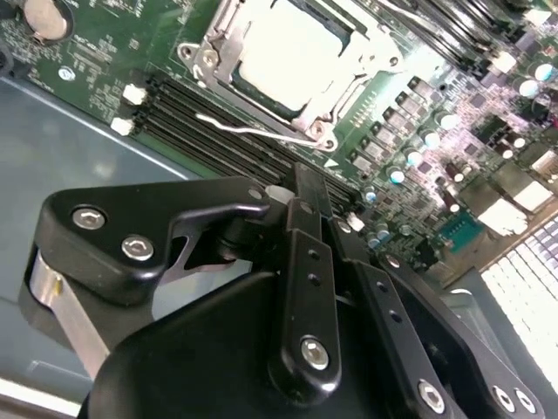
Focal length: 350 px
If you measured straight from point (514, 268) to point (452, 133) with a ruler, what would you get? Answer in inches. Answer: 3.3
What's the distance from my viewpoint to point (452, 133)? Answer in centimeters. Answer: 20.1
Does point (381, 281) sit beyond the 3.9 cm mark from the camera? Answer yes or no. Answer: Yes
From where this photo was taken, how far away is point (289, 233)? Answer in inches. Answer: 3.9
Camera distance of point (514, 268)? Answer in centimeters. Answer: 19.3
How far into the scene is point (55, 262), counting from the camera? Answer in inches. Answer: 2.8
